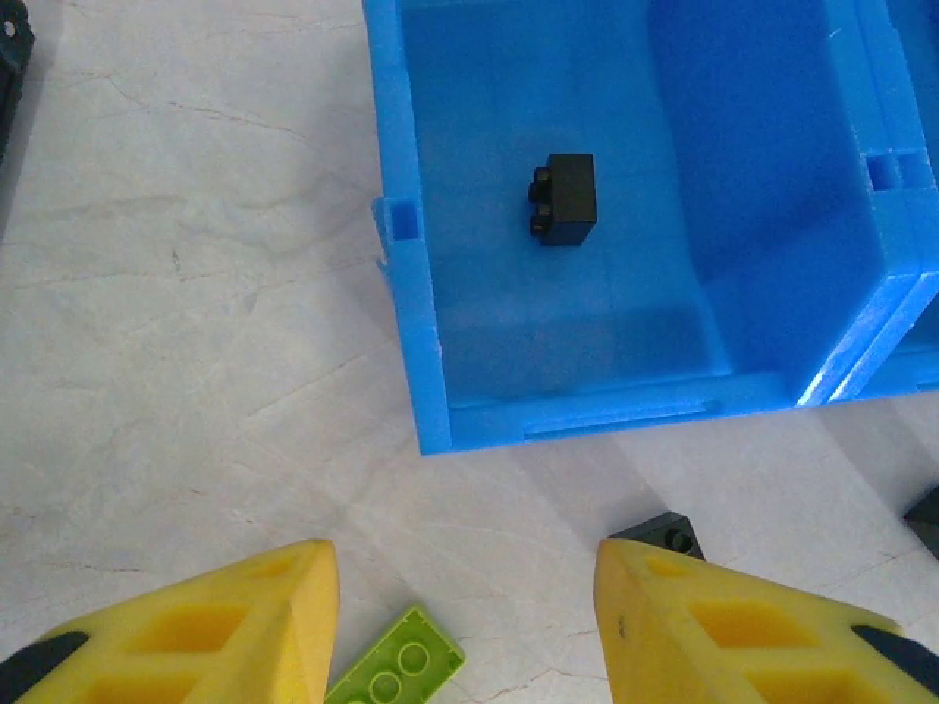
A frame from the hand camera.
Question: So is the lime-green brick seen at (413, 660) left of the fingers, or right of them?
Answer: left

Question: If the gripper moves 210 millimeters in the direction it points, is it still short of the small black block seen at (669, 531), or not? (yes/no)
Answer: no

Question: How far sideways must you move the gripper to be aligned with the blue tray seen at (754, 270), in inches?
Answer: 4.6 inches to the right

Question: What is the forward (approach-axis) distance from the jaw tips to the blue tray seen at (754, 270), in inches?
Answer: 6.0 inches

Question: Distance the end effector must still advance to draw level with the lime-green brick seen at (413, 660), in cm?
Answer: 9.0 centimeters

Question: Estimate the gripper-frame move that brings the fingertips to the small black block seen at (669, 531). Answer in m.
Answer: 0.088 meters to the right, 0.102 meters down and 0.118 meters forward

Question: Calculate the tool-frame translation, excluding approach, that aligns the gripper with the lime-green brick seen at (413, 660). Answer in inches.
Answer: 0.8 inches to the left and 5.8 inches down

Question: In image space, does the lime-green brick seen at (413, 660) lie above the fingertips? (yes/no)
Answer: no

